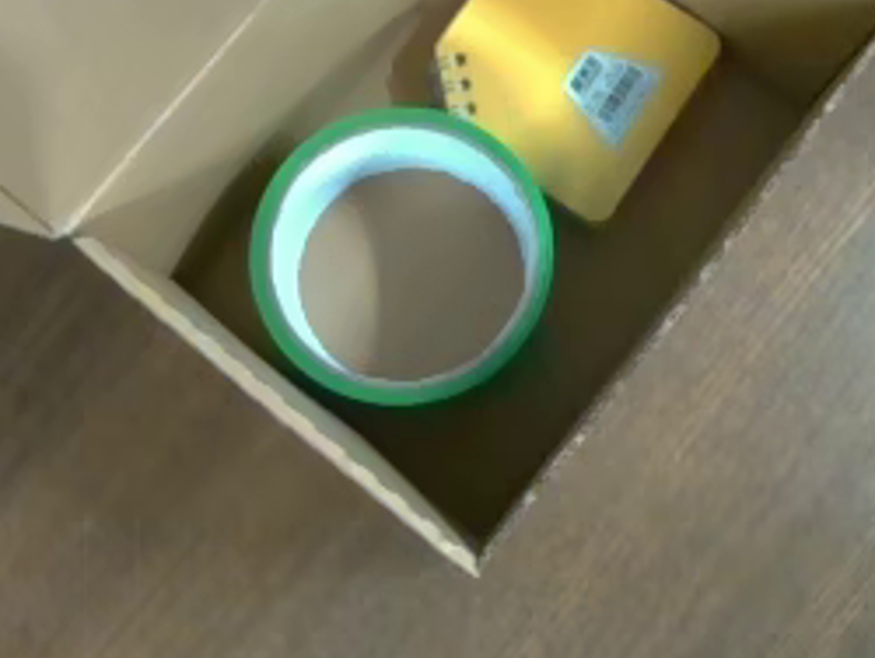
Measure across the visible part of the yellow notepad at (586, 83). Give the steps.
True size ≈ 7.9 cm
Opposite edges: (468, 3), (663, 135)
Size in the image = √((663 - 468)² + (135 - 3)²) = 235 px
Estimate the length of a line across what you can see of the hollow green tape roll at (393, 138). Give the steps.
True size ≈ 8.9 cm
Opposite edges: (253, 257), (551, 257)
Size in the image = 551 - 253 = 298 px
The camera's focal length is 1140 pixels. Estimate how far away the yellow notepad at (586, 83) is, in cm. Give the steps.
Distance from the camera = focal length · true size / size in the image = 1140 · 7.9 / 235 = 38.3 cm
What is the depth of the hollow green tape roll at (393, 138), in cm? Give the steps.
Distance from the camera = focal length · true size / size in the image = 1140 · 8.9 / 298 = 34.0 cm
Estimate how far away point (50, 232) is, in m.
0.284
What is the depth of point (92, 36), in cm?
29.3
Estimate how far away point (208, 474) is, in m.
0.374
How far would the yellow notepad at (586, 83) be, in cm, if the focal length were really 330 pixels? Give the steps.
Distance from the camera = focal length · true size / size in the image = 330 · 7.9 / 235 = 11.1 cm
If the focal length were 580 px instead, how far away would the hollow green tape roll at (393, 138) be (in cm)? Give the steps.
Distance from the camera = focal length · true size / size in the image = 580 · 8.9 / 298 = 17.3 cm
